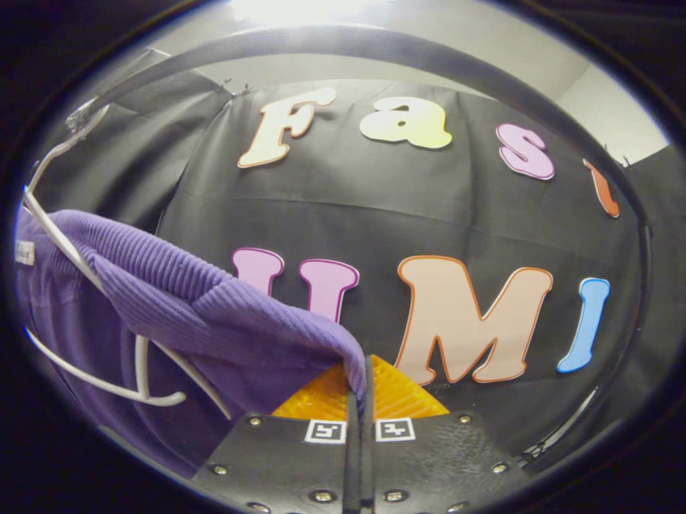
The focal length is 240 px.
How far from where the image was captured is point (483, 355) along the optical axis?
0.365 meters

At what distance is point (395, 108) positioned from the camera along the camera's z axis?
0.526m

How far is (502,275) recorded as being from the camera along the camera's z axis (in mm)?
375

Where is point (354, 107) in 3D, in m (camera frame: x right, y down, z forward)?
(0.023, -0.520, 0.554)

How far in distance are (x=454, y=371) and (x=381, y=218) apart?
399 mm

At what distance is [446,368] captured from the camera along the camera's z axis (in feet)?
1.236

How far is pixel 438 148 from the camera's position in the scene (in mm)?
467

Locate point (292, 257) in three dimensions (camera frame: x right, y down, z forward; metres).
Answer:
(-0.112, 0.001, 0.496)

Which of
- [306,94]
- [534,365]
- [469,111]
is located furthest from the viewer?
[306,94]

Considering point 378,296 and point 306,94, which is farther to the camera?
point 306,94

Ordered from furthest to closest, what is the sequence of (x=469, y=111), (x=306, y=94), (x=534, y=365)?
(x=306, y=94) > (x=469, y=111) > (x=534, y=365)

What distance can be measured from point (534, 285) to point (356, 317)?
391mm

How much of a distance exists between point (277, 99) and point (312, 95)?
15.2 cm

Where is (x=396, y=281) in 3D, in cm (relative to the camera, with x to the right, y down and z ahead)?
(10.3, 5.3, 42.3)

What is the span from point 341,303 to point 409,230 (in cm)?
21.6

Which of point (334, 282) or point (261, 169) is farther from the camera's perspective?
point (261, 169)

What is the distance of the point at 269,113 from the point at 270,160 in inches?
10.75

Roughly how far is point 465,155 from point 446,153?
0.049 meters

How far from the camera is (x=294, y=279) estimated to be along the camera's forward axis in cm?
49.1

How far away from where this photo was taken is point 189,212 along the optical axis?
1.853 feet

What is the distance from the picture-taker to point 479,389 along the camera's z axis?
0.360m

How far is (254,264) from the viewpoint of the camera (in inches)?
20.50
